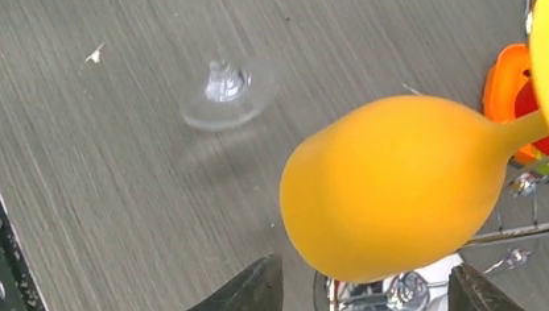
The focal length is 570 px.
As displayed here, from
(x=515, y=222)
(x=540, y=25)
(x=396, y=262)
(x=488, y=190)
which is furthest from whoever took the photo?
(x=515, y=222)

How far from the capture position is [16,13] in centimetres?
50.1

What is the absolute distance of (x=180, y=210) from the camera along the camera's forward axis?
0.461 metres

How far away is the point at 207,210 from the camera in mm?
467

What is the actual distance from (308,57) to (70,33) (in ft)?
0.666

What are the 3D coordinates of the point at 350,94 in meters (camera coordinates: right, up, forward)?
(0.075, 0.059, 0.555)

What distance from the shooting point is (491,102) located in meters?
0.572

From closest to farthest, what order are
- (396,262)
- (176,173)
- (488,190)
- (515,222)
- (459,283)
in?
(459,283) → (488,190) → (396,262) → (176,173) → (515,222)

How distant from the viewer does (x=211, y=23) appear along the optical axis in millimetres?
548

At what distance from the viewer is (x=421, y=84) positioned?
0.587 m

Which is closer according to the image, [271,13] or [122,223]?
[122,223]

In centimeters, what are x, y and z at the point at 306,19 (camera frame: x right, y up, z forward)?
(3.4, 13.4, 58.1)

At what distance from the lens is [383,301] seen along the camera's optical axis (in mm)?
450

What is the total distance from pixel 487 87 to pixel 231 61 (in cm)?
26.8

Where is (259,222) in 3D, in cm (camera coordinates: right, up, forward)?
(-1.1, -5.5, 47.4)

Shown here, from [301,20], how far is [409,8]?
0.135 m

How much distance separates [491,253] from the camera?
0.517 metres

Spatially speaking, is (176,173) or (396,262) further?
(176,173)

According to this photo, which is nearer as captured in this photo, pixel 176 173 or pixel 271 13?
pixel 176 173

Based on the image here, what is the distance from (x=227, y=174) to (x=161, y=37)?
13.7cm

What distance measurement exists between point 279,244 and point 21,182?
191 mm

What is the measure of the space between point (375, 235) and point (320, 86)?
12.97 inches

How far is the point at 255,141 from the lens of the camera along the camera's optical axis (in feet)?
1.660
